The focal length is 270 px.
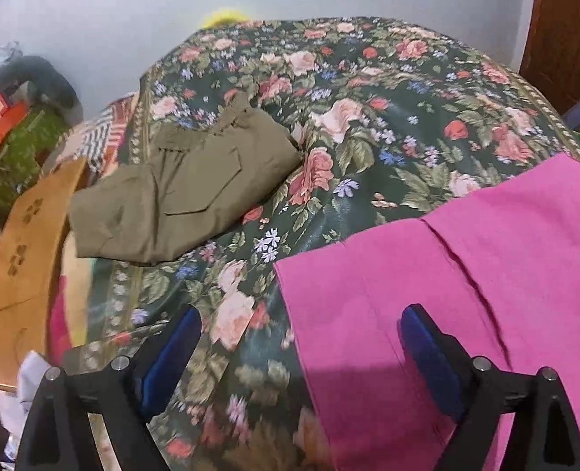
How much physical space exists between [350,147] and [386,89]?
120 millimetres

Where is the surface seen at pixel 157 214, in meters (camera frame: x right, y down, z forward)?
(-0.162, -0.025, 0.301)

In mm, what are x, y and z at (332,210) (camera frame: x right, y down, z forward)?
(27, -16, 171)

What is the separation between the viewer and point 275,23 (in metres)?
0.480

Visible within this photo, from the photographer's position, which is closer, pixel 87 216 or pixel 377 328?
pixel 377 328

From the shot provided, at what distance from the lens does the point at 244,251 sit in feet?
0.808

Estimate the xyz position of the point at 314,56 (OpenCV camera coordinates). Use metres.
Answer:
(0.040, -0.316, 0.399)

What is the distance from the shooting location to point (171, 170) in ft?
1.096

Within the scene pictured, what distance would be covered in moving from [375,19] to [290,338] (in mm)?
625

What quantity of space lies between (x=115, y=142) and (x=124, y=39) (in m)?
0.793

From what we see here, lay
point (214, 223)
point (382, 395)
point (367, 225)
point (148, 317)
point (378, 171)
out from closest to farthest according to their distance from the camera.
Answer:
point (382, 395) → point (367, 225) → point (378, 171) → point (148, 317) → point (214, 223)

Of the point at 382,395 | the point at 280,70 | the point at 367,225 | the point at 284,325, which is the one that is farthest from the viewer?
the point at 280,70

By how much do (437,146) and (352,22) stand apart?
1.453 feet

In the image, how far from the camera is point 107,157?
1.846ft

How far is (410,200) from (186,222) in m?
0.234

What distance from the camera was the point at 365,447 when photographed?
84 millimetres

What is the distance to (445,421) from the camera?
0.259 ft

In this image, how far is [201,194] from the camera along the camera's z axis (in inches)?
11.82

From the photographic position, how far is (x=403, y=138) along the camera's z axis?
0.737ft

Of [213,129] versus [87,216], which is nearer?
[87,216]

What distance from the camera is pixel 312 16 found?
1.004 metres

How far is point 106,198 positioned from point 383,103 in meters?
0.369

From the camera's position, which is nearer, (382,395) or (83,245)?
(382,395)
